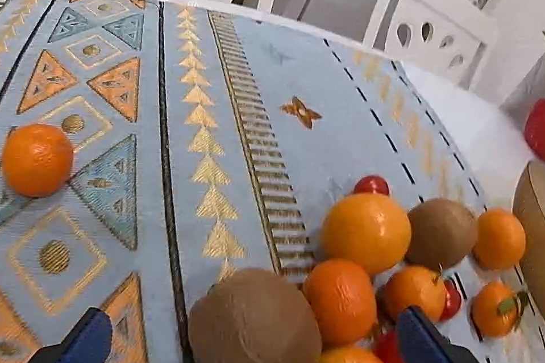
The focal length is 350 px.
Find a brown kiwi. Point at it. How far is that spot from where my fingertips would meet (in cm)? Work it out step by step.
Where the fingertips would meet: at (251, 305), depth ≈ 13.1 cm
Brown kiwi: at (253, 329), depth ≈ 12.9 cm
Forward = object depth - fingertip depth = 12.9 - 13.1 = -0.2 cm
Right of the fingertips ≈ 0.1 cm
Down from the fingertips ≈ 0.9 cm
Total distance = √(forward² + right² + down²) = √((-0.2)² + 0.1² + 0.9²) = 0.9 cm
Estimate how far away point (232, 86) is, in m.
0.29
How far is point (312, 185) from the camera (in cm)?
25.8
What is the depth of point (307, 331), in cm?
14.0
